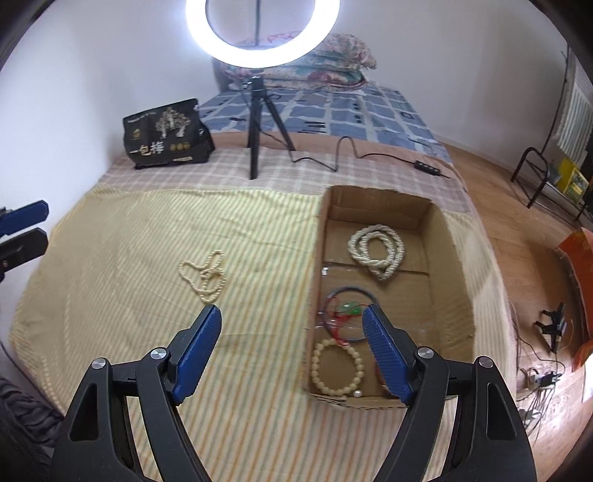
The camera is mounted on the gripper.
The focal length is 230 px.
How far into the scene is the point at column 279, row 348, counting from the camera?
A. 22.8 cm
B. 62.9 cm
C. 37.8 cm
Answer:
A
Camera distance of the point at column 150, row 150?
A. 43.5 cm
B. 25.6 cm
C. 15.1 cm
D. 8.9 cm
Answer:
A
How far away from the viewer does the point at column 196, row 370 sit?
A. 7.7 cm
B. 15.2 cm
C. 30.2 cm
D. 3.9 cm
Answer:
A
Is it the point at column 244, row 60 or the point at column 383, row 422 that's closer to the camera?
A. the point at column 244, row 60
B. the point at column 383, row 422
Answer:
B
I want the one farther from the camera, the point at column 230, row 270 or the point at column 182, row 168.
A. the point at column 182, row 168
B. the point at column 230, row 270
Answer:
A
